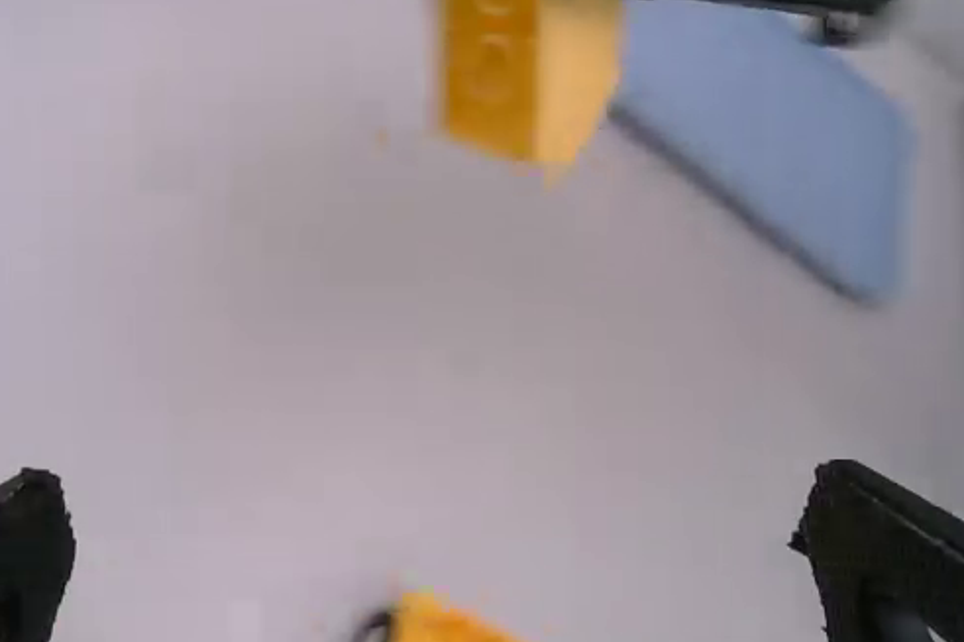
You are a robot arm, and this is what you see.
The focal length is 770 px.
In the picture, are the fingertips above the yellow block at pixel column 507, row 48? no
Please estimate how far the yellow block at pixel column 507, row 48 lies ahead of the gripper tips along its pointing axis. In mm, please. 73 mm
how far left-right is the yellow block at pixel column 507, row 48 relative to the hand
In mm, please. right 13 mm
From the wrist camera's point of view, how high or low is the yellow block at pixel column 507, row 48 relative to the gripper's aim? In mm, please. up 41 mm
